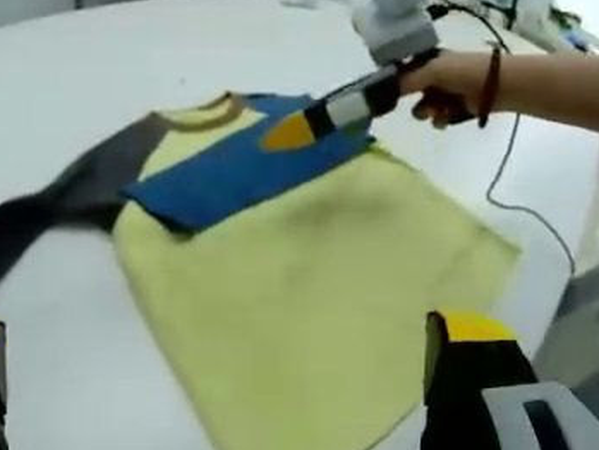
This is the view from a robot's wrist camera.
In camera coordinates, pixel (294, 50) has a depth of sixty-eight centimetres.
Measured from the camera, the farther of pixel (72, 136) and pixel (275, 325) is pixel (72, 136).
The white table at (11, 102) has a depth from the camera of forty centimetres.
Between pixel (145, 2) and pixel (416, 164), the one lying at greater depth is pixel (145, 2).
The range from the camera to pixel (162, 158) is thirty-eight centimetres.
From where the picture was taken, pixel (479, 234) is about thirty-nine centimetres away.
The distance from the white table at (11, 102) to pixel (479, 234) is sixty-seven centimetres.
